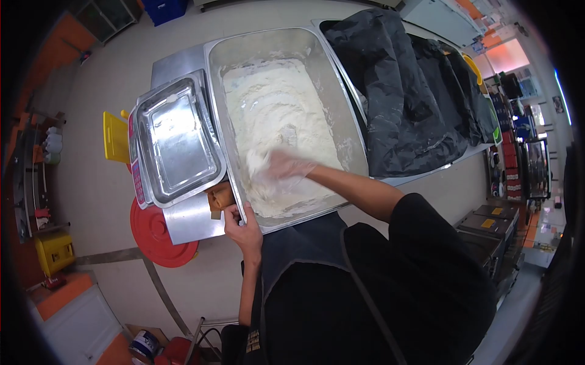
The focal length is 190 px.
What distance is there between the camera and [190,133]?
0.393 metres

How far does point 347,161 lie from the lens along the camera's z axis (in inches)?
19.97

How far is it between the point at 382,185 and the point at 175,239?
0.588 m

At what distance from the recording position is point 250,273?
373 mm

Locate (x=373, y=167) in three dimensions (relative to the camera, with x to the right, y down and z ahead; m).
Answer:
(0.188, -0.051, 0.409)

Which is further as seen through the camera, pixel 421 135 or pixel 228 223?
pixel 421 135

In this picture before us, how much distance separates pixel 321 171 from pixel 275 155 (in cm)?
10.8

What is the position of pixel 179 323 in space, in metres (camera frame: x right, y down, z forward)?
(-1.126, 1.344, 1.257)

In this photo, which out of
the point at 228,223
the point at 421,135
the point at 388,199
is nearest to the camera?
the point at 388,199

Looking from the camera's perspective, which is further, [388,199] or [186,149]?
[186,149]

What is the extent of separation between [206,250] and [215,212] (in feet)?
3.151

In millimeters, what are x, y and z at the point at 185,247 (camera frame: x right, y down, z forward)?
(-598, 326, 891)

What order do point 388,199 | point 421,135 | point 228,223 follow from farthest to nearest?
1. point 421,135
2. point 228,223
3. point 388,199

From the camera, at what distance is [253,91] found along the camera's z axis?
0.517 metres

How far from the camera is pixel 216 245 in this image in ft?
4.181

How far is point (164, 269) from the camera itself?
3.984 feet

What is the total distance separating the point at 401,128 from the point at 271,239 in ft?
1.629

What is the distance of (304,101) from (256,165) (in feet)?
0.899

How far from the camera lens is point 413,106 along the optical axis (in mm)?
474

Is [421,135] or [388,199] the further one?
[421,135]

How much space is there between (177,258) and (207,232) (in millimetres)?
595

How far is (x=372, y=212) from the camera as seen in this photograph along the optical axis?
343 mm

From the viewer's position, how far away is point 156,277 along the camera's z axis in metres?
1.222
